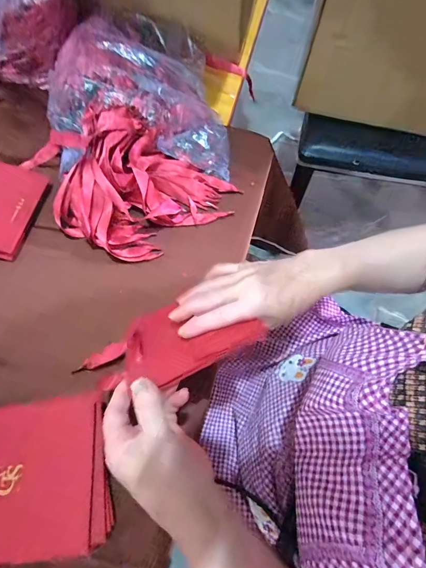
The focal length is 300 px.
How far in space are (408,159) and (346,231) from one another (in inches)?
17.55

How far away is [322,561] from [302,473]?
58 millimetres

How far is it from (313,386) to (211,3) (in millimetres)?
871

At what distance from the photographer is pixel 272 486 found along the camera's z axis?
1.103 feet

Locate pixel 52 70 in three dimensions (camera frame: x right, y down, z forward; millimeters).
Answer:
(-281, -374, 528)

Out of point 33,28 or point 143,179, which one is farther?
point 33,28

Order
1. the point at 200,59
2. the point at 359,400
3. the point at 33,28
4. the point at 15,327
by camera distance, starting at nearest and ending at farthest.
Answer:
the point at 359,400 → the point at 15,327 → the point at 33,28 → the point at 200,59

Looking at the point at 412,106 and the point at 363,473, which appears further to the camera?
the point at 412,106

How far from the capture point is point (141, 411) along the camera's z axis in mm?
249

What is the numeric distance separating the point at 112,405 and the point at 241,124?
1252mm

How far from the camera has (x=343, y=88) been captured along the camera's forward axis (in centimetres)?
65.2

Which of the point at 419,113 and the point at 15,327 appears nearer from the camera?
the point at 15,327

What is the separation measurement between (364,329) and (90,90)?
0.53 metres

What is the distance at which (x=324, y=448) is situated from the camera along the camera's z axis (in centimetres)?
26.2

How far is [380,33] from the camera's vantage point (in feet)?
1.71

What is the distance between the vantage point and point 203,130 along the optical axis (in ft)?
1.54

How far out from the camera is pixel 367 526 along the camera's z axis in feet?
0.64

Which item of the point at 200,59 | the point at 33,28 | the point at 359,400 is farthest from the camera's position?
the point at 200,59

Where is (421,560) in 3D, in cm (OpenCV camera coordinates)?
(11.5, 15.3, 16.2)

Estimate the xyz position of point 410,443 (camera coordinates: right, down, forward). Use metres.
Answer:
(0.138, 0.112, 0.208)

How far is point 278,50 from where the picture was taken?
143.2 centimetres

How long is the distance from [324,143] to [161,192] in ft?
1.19

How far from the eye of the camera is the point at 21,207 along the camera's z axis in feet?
1.51
